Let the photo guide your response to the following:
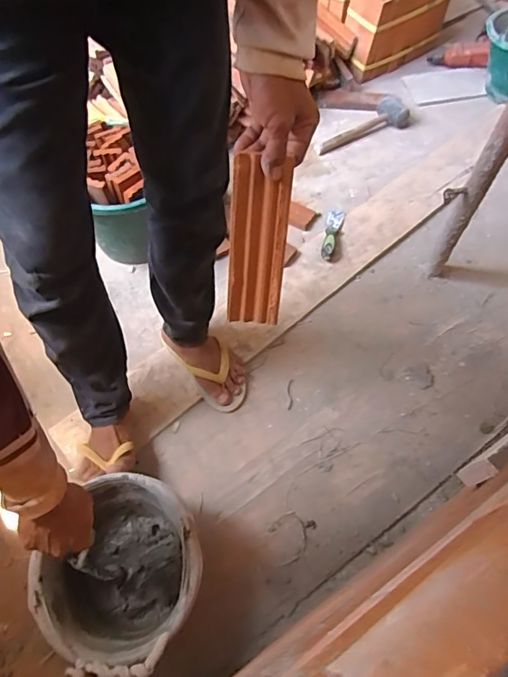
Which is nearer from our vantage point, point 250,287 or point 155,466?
point 250,287

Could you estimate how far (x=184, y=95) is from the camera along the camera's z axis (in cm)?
57.1

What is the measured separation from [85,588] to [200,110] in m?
0.743

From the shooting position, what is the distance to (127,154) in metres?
1.021

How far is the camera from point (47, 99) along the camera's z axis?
505 mm

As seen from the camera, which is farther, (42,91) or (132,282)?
(132,282)

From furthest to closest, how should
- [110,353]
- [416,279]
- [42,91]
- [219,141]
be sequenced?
[416,279], [110,353], [219,141], [42,91]

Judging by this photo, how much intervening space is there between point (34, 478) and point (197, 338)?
50.0 cm

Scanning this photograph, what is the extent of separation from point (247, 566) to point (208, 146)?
0.669 m

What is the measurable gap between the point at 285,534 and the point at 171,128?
26.46 inches

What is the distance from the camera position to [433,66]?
1565mm

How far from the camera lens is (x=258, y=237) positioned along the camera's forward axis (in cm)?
52.9

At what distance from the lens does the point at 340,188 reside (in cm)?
131.5

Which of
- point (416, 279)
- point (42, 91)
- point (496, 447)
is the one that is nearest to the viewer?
point (42, 91)

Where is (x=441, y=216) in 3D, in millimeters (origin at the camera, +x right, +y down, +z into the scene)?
(454, -293, 1159)

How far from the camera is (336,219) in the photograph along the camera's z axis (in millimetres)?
1208

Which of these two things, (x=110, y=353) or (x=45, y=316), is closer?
(x=45, y=316)

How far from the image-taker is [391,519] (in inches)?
32.42

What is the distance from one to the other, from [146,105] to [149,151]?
0.068 meters

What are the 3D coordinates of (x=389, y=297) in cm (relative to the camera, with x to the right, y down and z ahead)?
(31.2, -9.2, 109.0)

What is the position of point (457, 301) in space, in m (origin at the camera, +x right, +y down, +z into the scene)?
(0.465, -0.083, 1.086)

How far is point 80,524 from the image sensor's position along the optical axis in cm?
55.8

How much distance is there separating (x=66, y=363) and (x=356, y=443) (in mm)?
554
